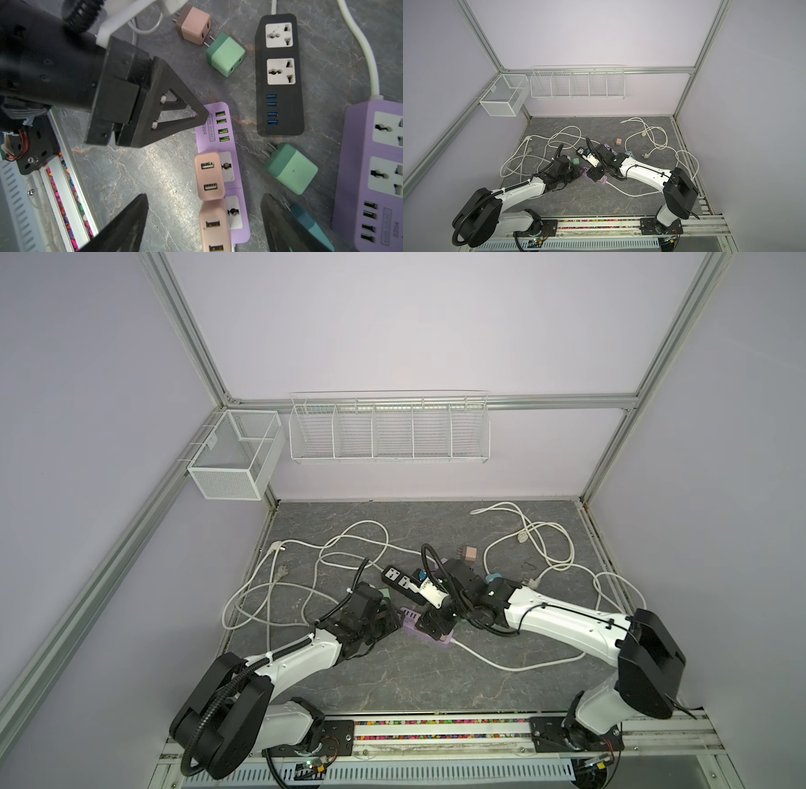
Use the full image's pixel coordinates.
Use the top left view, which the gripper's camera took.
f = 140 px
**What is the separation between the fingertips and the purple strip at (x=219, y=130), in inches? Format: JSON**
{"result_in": 4.1}

